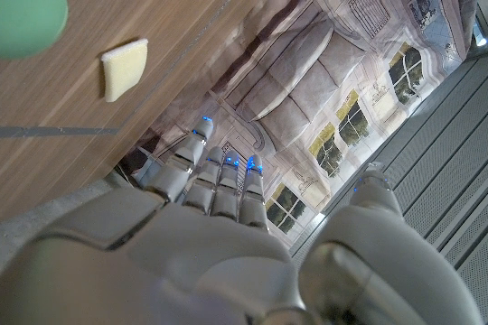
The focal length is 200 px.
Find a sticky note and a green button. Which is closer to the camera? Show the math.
Sticky note: pixel (123, 67), depth ≈ 32.0 cm
Green button: pixel (6, 25), depth ≈ 13.7 cm
Compare the depths: 13.7 < 32.0
Closer to the camera: green button
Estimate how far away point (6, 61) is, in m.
0.190
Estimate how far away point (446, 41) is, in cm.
100.2
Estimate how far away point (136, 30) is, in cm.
31.2
